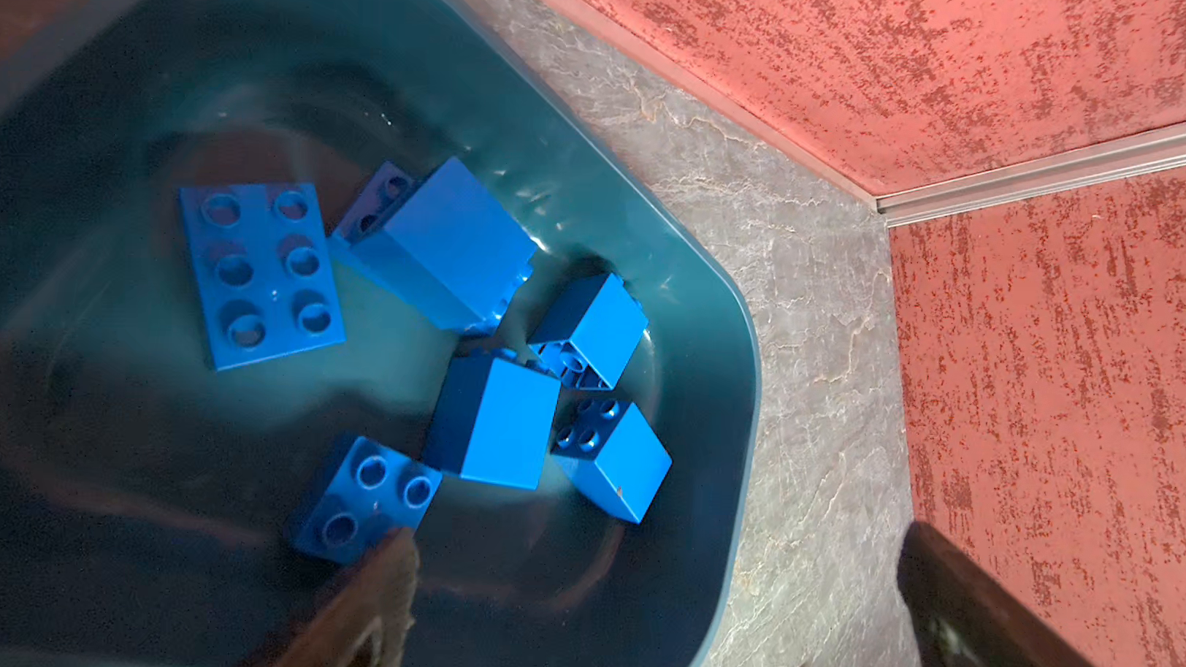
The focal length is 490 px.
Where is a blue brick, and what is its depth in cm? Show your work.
Position in the image: (261, 261)
Edge pixels: (244, 185), (280, 355)
Apparent span = √((280 − 244)² + (355 − 185)²) = 174 px
Real span ≈ 4.7 cm
Depth = focal length × real span / apparent span = 490 × 4.7 / 174 = 13.2 cm
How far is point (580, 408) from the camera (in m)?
0.233
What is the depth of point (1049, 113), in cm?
45.1
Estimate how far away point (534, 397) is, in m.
0.187
